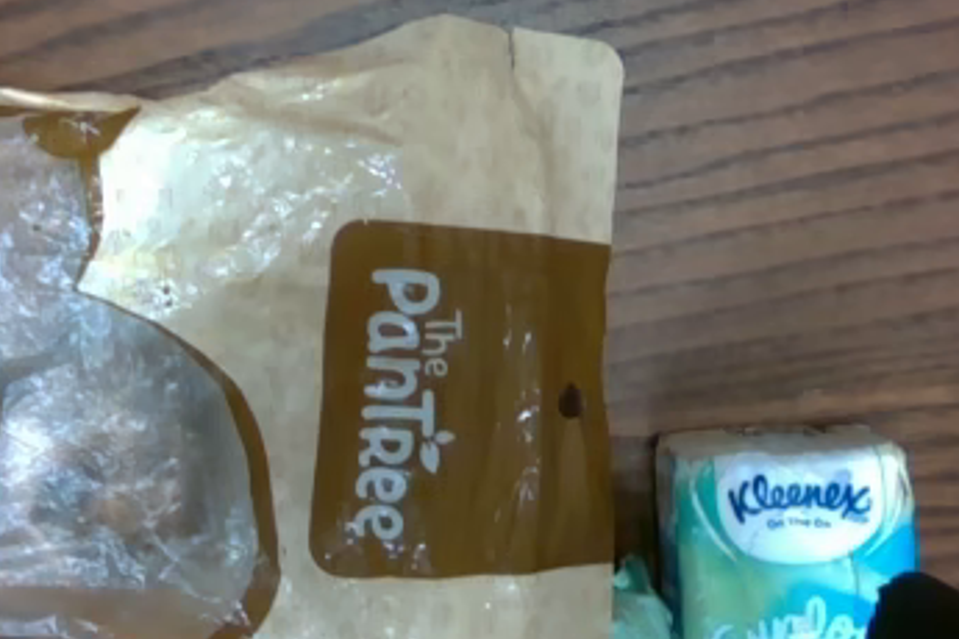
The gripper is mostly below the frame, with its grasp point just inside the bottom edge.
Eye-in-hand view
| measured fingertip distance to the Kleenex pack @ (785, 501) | 12.4 cm. |
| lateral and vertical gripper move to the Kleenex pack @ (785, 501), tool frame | Right: 7.4 cm, down: 5.2 cm. |
